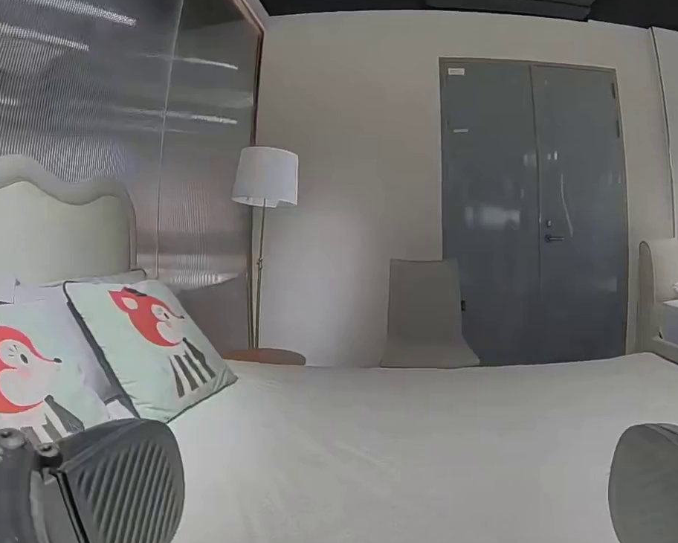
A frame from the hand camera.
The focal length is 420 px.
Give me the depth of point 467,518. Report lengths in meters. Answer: 0.555 meters
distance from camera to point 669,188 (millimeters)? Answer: 2589 millimeters
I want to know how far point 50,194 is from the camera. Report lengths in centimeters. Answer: 112.2 centimeters
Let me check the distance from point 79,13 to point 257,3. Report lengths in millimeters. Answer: 1922 millimeters
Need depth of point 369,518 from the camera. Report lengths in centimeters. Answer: 58.1 centimeters
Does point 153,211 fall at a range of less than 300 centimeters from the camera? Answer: Yes
